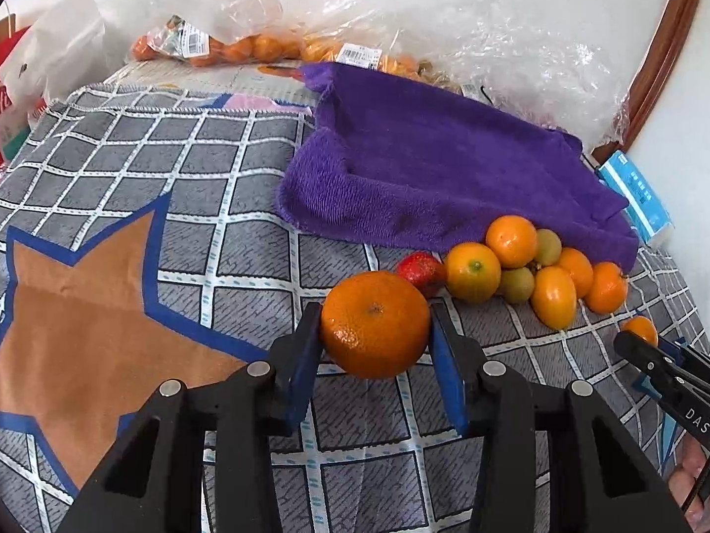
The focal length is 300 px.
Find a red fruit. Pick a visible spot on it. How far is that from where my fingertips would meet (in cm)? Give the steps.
Where the fingertips would meet: at (374, 313), depth ≈ 13.1 cm
Red fruit: at (420, 269), depth ≈ 14.7 cm
Forward = object depth - fingertip depth = 14.7 - 13.1 = 1.6 cm
Right of the fingertips ≈ 2.3 cm
Down from the fingertips ≈ -1.8 cm
Straight-line distance = sqrt(forward^2 + right^2 + down^2) = sqrt(1.6^2 + 2.3^2 + (-1.8)^2) = 3.3 cm
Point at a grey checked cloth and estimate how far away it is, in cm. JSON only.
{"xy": [183, 167], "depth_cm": 16.5}
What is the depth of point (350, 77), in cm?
27.0
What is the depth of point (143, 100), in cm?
19.6
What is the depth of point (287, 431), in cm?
6.3
